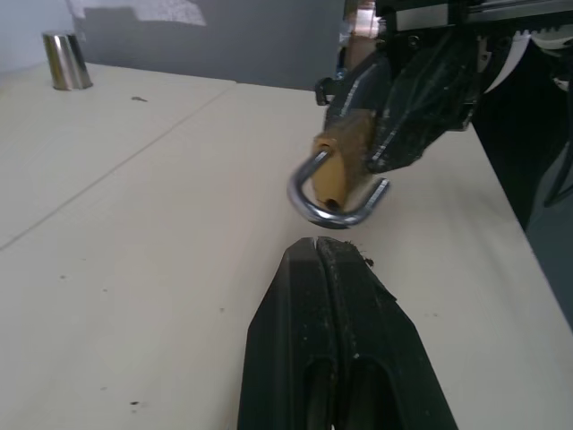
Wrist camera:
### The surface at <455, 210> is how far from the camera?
12.3 in

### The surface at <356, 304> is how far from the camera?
2.6 in

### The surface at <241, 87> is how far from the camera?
23.2 in

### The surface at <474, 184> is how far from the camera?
14.0 in

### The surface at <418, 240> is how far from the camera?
10.9 in

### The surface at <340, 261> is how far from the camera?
3.1 in

